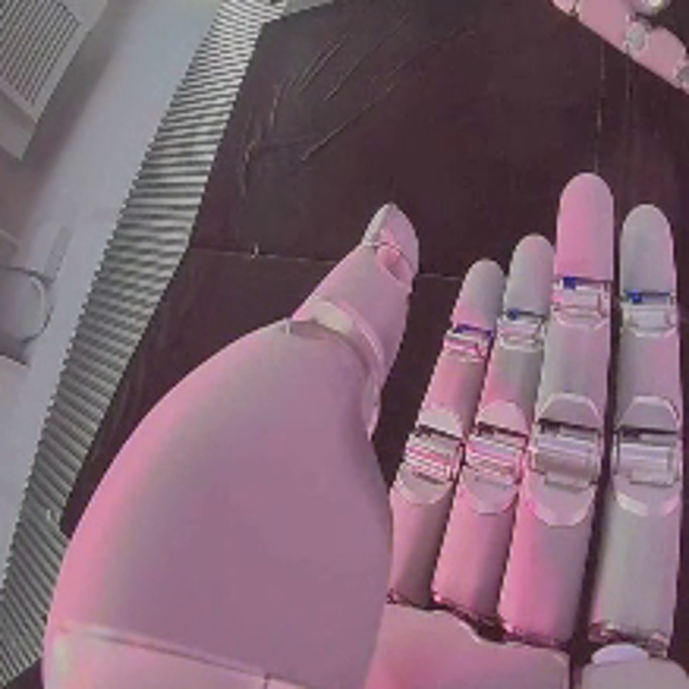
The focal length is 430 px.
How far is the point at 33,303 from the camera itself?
5.027 ft

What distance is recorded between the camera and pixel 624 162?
651mm

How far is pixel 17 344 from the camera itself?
150.3cm

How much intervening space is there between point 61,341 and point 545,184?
1.63m

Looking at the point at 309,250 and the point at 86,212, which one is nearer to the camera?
the point at 309,250

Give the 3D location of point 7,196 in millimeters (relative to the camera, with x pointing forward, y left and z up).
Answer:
(1564, 1546, 553)

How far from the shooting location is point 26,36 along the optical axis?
141.8 centimetres

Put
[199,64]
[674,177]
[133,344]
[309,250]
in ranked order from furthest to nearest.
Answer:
[199,64]
[133,344]
[309,250]
[674,177]

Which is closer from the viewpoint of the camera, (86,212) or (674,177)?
(674,177)

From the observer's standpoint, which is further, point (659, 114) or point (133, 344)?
point (133, 344)

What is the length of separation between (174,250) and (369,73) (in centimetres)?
66.9

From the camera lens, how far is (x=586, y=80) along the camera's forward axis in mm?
722

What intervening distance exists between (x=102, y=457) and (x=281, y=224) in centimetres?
67.7

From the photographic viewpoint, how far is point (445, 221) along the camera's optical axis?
2.580ft

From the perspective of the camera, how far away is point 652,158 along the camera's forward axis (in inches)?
24.71

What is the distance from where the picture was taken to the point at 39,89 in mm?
1586

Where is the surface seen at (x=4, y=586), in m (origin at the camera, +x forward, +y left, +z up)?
(1.113, 1.185, -0.670)

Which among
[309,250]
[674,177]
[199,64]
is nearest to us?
[674,177]

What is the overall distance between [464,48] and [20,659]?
1.87 m

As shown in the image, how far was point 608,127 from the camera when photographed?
67.9 centimetres

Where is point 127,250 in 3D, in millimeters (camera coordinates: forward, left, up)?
(1322, 733, 259)

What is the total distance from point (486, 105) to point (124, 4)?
86.29 inches

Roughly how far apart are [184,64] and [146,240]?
0.69 metres
